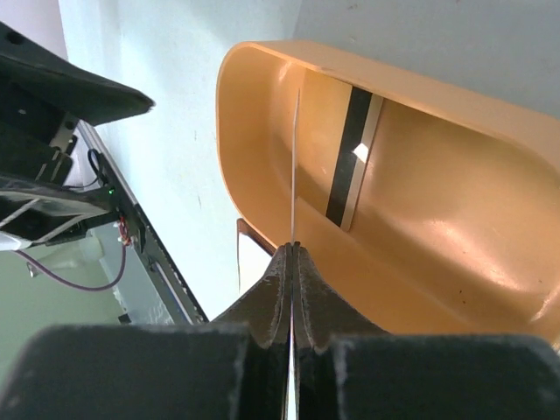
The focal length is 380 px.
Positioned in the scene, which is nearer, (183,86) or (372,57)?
(372,57)

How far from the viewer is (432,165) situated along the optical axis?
16.2cm

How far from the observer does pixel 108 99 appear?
22.4cm

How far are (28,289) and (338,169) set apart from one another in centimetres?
149.9

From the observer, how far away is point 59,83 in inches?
8.76

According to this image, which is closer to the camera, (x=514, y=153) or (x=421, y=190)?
(x=514, y=153)

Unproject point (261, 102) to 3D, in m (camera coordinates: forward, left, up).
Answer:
(0.225, 0.011, 0.064)

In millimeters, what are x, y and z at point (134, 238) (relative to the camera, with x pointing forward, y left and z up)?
(655, 248, -49)

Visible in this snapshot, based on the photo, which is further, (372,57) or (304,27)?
(304,27)

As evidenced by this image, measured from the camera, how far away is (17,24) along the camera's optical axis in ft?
2.179

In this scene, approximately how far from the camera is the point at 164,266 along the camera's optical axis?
577 millimetres

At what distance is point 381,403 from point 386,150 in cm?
16.2

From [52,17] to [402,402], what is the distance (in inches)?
33.58

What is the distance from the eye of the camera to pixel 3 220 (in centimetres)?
22.0

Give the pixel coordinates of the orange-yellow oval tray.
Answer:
[482,263]

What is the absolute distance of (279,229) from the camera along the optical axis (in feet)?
0.757

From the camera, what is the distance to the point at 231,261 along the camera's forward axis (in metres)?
0.375

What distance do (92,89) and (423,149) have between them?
18.3cm
